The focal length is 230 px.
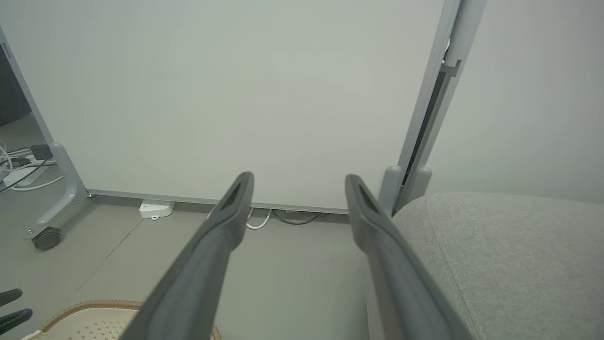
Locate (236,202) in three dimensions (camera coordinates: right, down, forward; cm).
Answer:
(-2.4, 1.3, 8.5)

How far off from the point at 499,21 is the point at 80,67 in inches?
34.80

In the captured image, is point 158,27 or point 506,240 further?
point 158,27

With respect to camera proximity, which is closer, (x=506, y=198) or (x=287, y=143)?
(x=506, y=198)

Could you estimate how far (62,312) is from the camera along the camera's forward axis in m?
0.334

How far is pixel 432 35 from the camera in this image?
435 millimetres

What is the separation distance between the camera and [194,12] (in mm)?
439

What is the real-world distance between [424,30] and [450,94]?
0.489 feet

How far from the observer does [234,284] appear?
557 millimetres

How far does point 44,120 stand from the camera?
1.917 feet

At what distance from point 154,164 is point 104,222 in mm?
275

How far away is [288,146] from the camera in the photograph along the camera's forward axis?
58.2 centimetres

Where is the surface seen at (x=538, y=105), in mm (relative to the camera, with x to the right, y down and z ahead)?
(526, -137, 482)

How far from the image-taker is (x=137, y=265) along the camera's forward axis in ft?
1.909

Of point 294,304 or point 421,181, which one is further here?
point 421,181

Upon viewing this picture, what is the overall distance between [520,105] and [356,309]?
58.5cm

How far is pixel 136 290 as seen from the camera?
52.7 cm

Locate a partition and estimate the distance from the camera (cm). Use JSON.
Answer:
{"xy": [236, 95], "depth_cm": 52.1}
